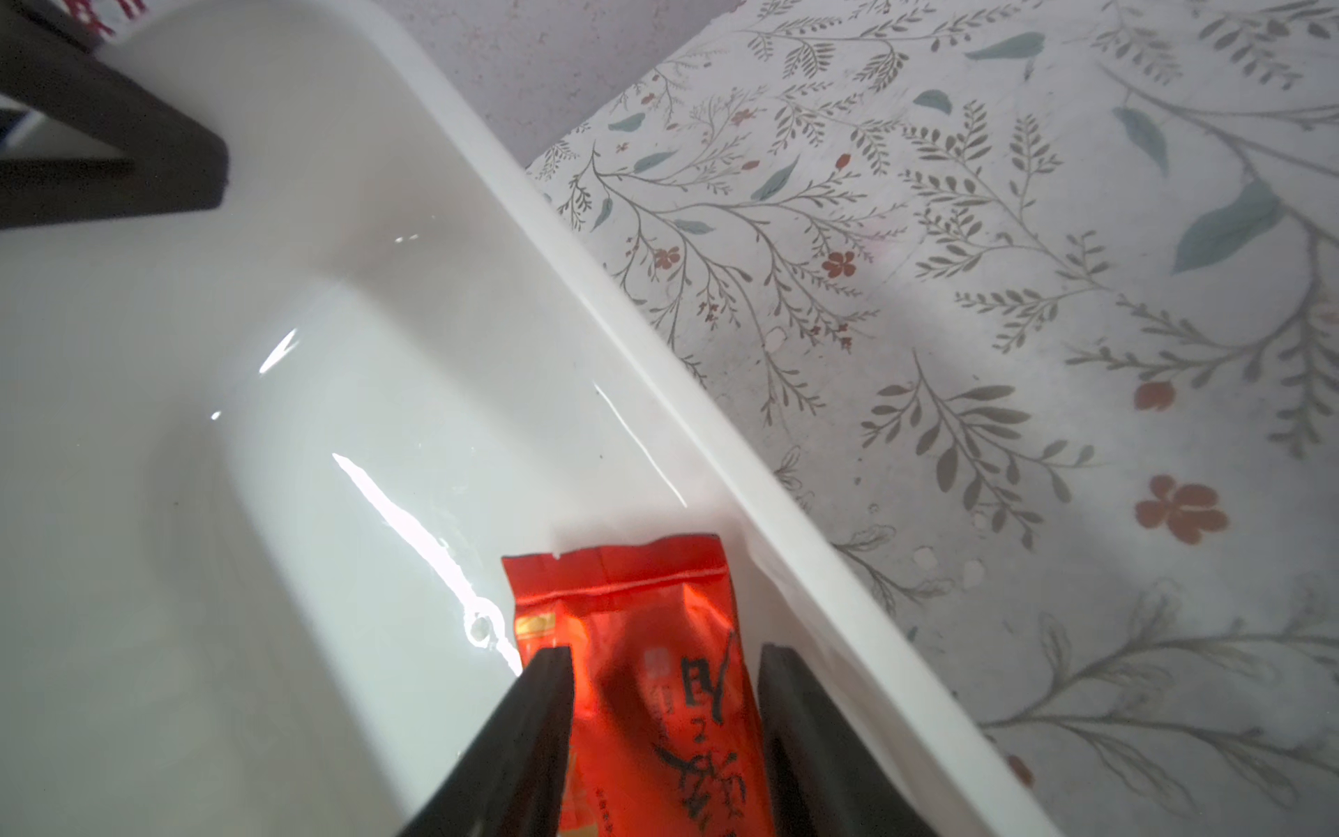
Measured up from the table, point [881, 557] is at 0.0 cm.
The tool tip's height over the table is 6.0 cm.
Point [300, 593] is 7.1 cm above the table.
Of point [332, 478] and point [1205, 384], point [332, 478] is higher.
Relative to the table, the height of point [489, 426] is 7.3 cm.
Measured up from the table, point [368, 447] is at 8.3 cm.
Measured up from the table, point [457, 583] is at 5.8 cm.
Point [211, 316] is 12.1 cm above the table.
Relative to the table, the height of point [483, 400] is 7.7 cm.
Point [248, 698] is 6.5 cm above the table.
